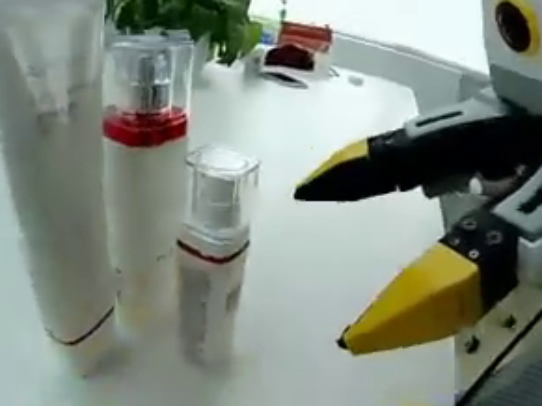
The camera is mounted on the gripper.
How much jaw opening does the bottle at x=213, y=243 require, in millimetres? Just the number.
31

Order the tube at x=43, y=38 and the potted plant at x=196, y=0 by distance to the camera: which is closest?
tube

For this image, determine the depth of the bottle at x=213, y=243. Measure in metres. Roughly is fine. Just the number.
0.17

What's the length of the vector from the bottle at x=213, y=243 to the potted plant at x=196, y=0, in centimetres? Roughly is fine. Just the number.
80

